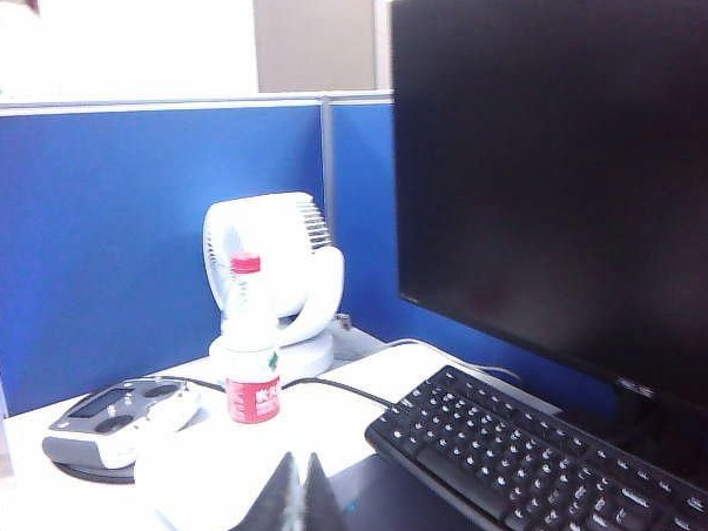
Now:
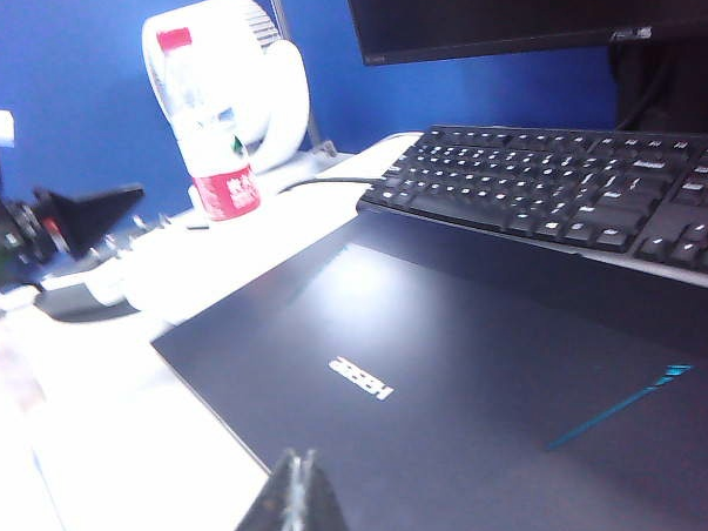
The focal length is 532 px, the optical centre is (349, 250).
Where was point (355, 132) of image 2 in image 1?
[373, 315]
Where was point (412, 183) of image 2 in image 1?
[422, 430]
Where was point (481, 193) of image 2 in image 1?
[484, 469]
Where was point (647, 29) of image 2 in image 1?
[647, 390]
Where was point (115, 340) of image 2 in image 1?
[112, 516]
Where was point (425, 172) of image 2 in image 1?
[435, 420]
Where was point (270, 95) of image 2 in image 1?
[308, 289]
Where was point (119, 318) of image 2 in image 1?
[117, 485]
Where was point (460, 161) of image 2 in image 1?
[469, 421]
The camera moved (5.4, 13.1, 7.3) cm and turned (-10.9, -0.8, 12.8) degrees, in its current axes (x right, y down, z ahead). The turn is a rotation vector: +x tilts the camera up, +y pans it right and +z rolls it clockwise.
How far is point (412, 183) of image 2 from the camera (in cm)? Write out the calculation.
Match in image 1: (422, 430)
Lens distortion: small
With the camera's turn undone = (422, 430) rotated by (10.9, 0.8, -12.8) degrees = (452, 304)
Shift in y = 304 - 183 = 121 px
Pixels from centre = 304 - 250 = 54 px
Depth = (focal length · move down - pixels from centre · move ahead) / shift = (532 · 13.1 - 54 · 7.3) / 121 = (6969.2 - 394.2) / 121 = 6575 / 121 = 54.3 cm
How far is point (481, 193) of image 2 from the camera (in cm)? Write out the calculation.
Match in image 1: (484, 469)
Lens distortion: small
With the camera's turn undone = (484, 469) rotated by (10.9, 0.8, -12.8) degrees = (517, 326)
Shift in y = 326 - 193 = 133 px
Pixels from centre = 326 - 250 = 76 px
Depth = (focal length · move down - pixels from centre · move ahead) / shift = (532 · 13.1 - 76 · 7.3) / 133 = (6969.2 - 554.8) / 133 = 6414.4 / 133 = 48.2 cm
